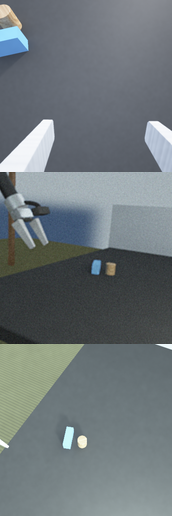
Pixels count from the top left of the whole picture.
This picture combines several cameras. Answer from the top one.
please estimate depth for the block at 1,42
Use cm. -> 20.6 cm
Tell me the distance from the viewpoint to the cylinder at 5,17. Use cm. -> 21.9 cm
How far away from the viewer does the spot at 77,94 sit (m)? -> 0.204 m
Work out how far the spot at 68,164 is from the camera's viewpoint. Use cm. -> 17.1 cm
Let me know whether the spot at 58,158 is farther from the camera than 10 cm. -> yep
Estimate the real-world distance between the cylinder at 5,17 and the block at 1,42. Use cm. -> 5.3 cm
